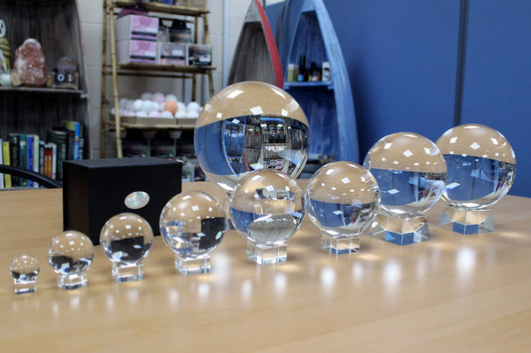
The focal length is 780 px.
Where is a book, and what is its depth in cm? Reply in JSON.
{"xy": [14, 155], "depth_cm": 313.2}
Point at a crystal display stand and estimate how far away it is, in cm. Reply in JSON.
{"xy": [466, 220], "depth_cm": 125.2}
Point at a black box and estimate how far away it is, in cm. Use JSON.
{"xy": [113, 189], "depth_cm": 115.1}
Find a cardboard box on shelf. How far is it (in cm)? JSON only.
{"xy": [136, 28], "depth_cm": 335.0}
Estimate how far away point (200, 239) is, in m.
1.00
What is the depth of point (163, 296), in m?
0.94
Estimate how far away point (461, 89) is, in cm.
274.5
